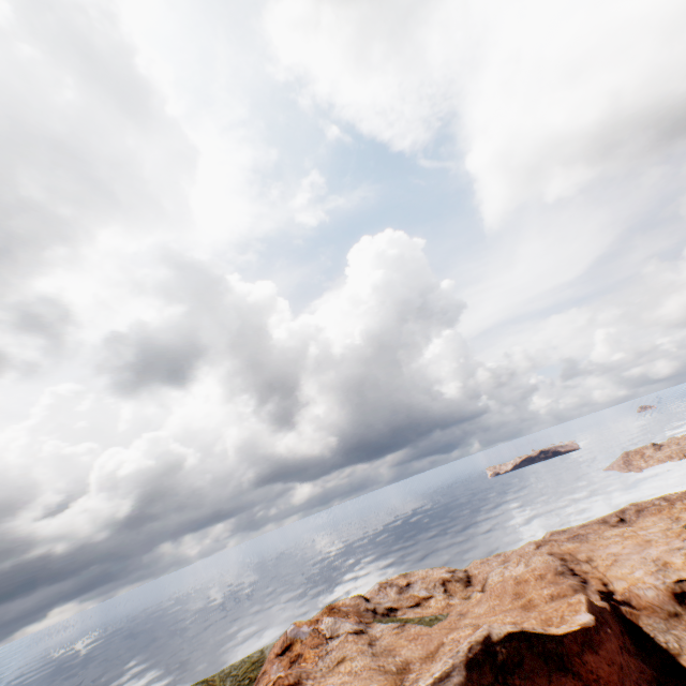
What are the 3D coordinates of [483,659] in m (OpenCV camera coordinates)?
(5.90, 13.27, 14.37)

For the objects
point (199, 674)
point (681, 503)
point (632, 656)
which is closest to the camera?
point (632, 656)

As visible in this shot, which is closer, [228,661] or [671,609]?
[671,609]

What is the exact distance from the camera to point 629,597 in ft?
88.9

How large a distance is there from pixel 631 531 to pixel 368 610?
32.7 meters

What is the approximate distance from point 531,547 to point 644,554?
406 inches

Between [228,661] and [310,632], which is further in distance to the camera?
[228,661]

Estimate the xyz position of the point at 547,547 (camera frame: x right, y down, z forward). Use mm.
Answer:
(23031, 23031, 38688)

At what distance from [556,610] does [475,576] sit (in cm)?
2176

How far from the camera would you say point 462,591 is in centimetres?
3603

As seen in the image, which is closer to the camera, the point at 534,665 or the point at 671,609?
the point at 534,665

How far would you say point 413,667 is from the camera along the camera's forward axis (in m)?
18.3

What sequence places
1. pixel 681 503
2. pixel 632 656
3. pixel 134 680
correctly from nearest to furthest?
pixel 632 656
pixel 681 503
pixel 134 680

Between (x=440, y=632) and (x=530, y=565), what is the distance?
1922 cm

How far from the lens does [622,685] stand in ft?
51.3

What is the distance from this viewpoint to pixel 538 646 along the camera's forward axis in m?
15.3

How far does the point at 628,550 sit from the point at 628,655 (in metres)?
20.4

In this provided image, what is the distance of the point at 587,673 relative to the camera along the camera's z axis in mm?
15211

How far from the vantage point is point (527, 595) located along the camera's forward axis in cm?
2789

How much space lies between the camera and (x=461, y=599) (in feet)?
113

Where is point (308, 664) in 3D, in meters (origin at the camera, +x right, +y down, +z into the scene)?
(-2.01, 18.48, 19.75)

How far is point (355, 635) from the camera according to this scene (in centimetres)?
2167

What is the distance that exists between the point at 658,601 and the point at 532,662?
20.4 m
